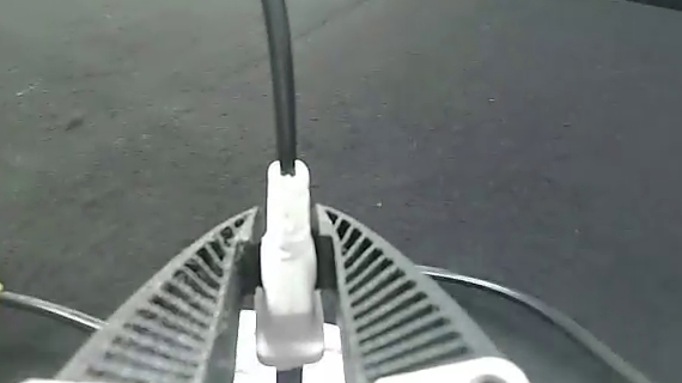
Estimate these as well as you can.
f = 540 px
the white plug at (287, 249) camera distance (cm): 11.7
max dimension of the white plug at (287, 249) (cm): 4.4
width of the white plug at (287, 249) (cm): 1.2
